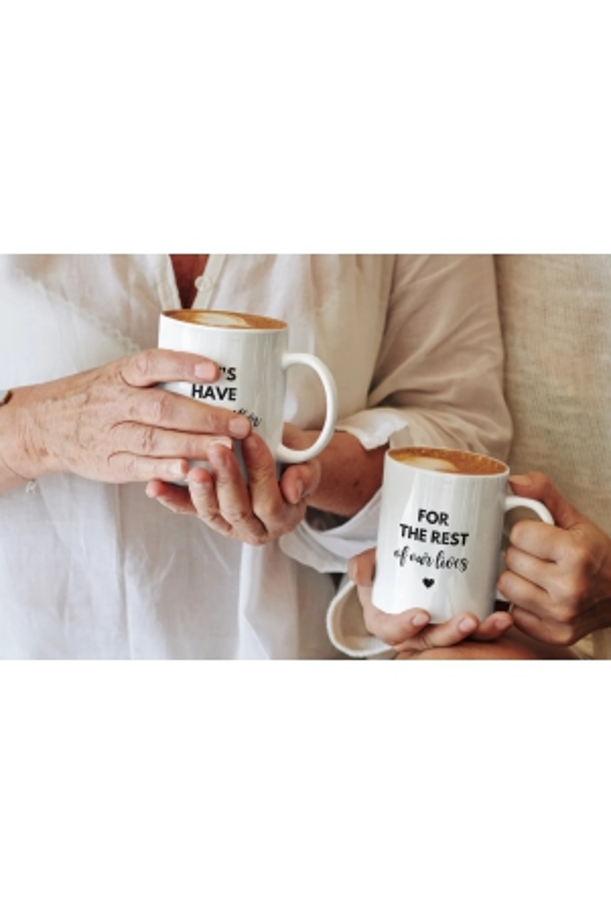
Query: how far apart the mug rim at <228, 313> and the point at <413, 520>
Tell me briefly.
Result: roughly 18.4 centimetres
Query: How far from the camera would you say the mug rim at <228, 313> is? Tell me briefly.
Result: Its depth is about 102.3 centimetres.
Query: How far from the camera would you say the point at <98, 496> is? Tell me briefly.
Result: Its depth is about 111.9 centimetres.
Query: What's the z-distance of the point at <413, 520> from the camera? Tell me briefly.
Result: Looks like 98.6 centimetres.
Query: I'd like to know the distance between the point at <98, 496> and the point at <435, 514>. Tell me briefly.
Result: It's about 27.1 centimetres.
